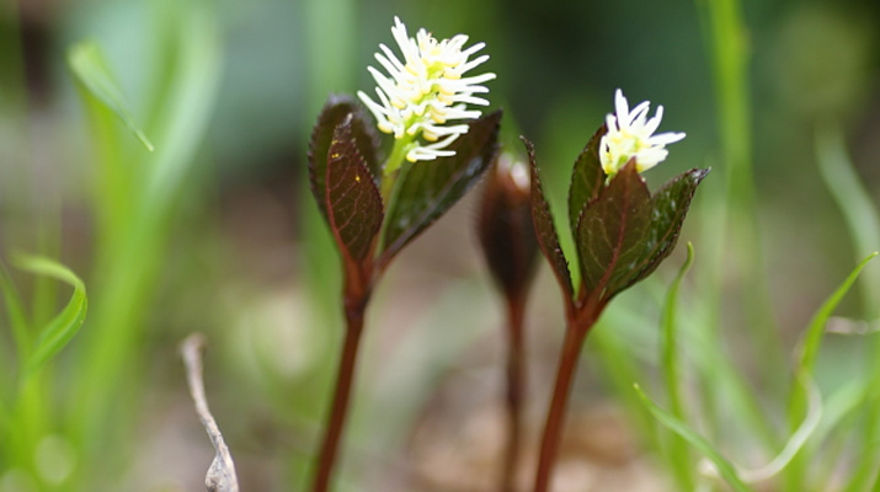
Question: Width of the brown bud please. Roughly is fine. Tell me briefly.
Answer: Maybe 1 cm.

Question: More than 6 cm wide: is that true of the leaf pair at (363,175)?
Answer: no

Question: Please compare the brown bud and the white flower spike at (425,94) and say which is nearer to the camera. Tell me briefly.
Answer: The white flower spike is closer to the camera.

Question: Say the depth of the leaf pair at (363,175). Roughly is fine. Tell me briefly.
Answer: Looks like 19 cm.

